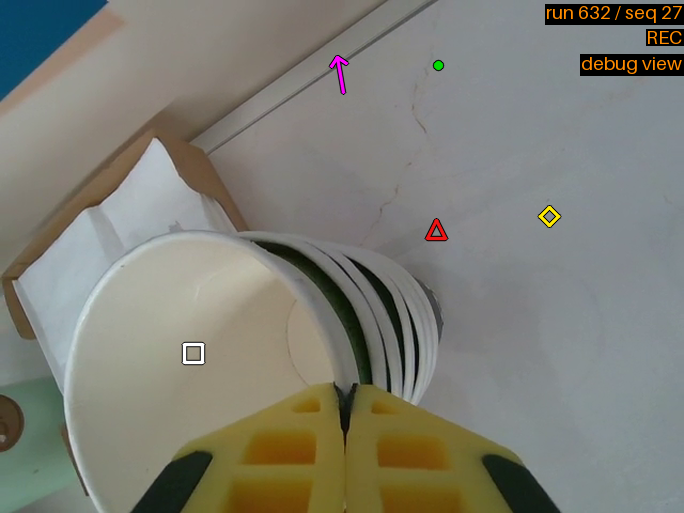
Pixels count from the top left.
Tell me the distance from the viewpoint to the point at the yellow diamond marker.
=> approximately 10.6 inches
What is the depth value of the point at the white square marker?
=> approximately 6.1 inches
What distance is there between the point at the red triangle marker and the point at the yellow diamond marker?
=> approximately 2.9 inches
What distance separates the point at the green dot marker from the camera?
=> approximately 11.8 inches
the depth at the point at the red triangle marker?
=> approximately 11.6 inches
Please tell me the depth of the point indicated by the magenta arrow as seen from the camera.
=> approximately 13.2 inches
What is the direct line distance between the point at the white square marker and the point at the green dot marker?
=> approximately 10.2 inches
